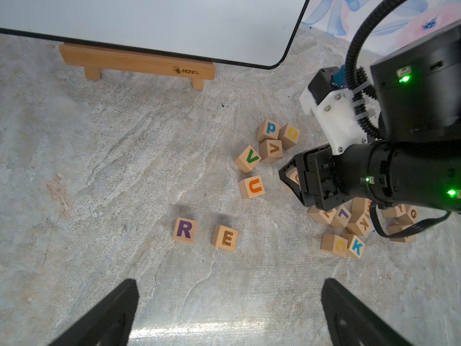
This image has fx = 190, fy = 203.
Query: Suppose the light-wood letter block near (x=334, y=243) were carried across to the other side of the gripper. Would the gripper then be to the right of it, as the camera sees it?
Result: Yes.
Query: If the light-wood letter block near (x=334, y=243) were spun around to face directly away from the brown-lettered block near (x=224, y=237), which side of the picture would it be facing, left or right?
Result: Right.
